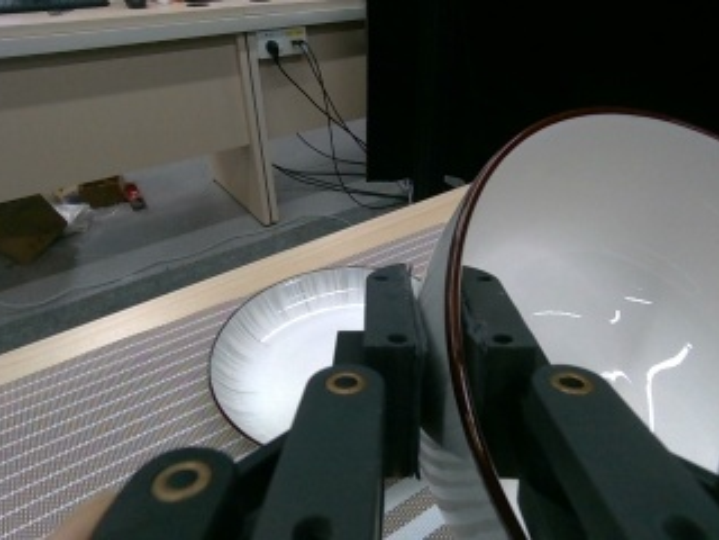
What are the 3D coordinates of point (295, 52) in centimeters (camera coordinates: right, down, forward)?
(-20.4, -70.0, 158.6)

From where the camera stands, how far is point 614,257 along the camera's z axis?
6.67 inches

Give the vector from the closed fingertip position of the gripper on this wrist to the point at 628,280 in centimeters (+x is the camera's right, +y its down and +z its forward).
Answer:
(8.1, -0.4, 5.8)

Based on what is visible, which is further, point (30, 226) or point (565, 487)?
point (30, 226)

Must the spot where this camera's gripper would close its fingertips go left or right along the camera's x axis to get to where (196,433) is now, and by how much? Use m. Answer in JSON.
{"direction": "left", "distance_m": 0.120}

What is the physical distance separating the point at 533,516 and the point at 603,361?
0.115 m

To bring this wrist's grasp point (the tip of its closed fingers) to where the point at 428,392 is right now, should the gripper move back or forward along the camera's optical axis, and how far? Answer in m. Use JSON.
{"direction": "back", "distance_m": 0.027}

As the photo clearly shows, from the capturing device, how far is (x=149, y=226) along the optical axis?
1.910 metres

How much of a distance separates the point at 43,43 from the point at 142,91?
25.2 cm

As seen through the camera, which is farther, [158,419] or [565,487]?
[158,419]

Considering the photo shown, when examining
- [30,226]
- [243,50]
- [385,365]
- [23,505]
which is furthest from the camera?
[30,226]

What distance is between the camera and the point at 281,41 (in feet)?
5.080

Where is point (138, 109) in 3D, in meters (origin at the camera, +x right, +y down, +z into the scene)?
(-0.641, -0.468, 1.454)

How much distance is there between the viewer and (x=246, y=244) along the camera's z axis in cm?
177.6

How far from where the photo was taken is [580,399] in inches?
2.53

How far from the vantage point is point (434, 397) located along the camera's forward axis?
0.273 feet

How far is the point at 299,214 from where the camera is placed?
194.2cm

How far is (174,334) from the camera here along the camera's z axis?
0.398 m

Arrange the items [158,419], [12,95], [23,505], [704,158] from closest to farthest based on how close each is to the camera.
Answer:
[704,158] < [23,505] < [158,419] < [12,95]

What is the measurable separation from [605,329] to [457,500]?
11.8cm

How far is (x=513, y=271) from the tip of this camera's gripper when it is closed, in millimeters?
65

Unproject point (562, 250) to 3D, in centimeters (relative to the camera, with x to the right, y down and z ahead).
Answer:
(7.2, -0.7, 16.8)

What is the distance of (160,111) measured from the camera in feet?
4.897

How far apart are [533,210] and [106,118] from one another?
1537mm

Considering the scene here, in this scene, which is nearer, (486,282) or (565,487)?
(565,487)

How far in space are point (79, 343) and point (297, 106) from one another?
4.720 ft
